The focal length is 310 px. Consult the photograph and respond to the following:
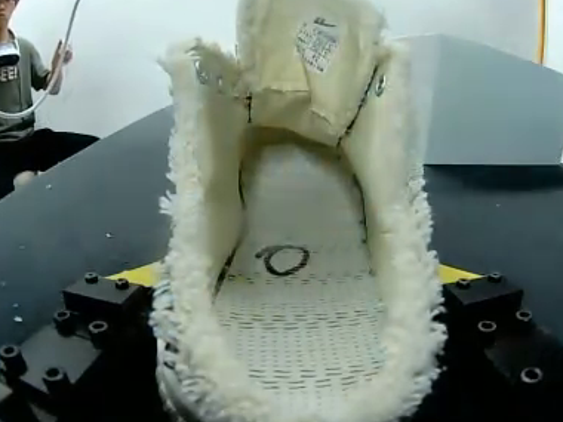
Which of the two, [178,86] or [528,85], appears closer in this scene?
[178,86]

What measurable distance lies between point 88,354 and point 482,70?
1.266 ft

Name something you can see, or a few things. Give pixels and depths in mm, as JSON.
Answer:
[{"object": "tongue", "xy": [317, 45], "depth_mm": 149}]

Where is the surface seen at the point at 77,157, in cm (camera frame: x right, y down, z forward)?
(-20.8, -4.4, 26.5)

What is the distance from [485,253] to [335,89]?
5.21 inches

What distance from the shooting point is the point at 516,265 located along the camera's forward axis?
0.143 metres

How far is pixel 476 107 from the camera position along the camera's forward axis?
28.8 cm

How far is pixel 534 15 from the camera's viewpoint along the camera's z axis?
1022 mm

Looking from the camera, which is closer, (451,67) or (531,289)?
(531,289)

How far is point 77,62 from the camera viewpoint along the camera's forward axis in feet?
4.375

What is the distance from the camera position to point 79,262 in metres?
0.130

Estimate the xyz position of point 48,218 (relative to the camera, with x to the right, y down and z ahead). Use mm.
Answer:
(-149, 13, 160)

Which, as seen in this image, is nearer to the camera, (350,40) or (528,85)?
(350,40)

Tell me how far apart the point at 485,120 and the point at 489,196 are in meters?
0.121

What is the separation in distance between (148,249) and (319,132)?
11.9cm

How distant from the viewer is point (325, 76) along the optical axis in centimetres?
15.6

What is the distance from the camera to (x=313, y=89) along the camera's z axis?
16.5cm

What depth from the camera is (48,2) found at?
1138 millimetres
